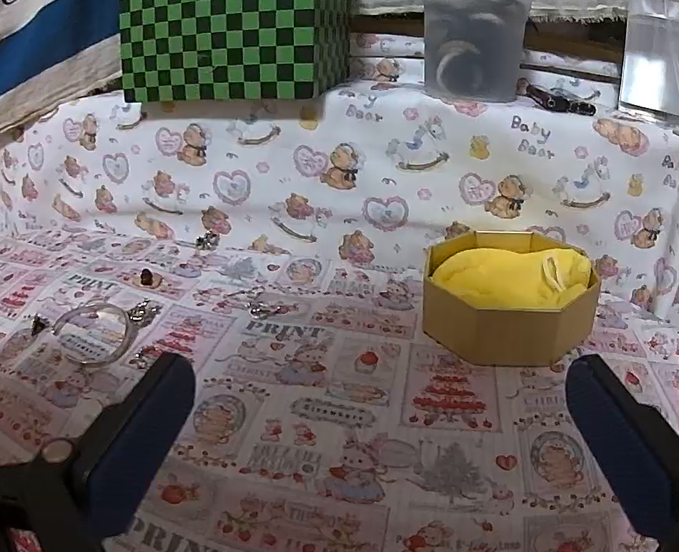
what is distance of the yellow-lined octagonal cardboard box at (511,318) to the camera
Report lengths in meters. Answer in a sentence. By my estimate, the yellow-lined octagonal cardboard box at (511,318) is 0.231 m from the camera.
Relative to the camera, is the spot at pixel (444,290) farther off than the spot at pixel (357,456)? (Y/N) Y
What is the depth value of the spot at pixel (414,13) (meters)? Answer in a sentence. The estimated depth of the spot at pixel (414,13) from the camera is 0.354 m.
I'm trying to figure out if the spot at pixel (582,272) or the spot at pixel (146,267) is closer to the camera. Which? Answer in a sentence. Depth-wise, of the spot at pixel (582,272) and the spot at pixel (146,267), the nearer is the spot at pixel (582,272).
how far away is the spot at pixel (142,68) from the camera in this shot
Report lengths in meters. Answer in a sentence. Relative to the camera, the spot at pixel (142,68) sits at a depth of 0.299 m.
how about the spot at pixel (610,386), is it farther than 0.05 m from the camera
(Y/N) Y
